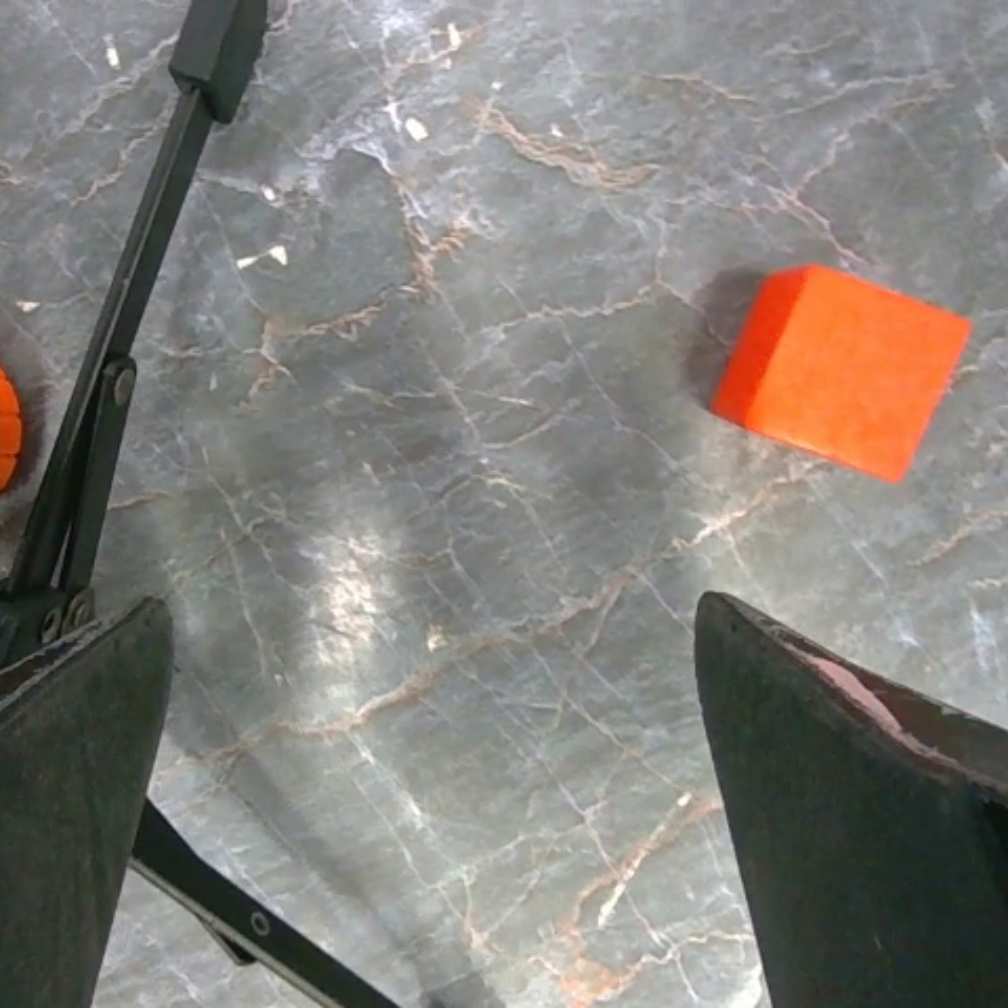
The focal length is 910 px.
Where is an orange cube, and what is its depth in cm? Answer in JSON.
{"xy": [836, 376], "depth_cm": 13.1}
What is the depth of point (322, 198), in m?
0.156
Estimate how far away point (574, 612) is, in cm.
16.6
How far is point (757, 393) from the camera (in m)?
0.132
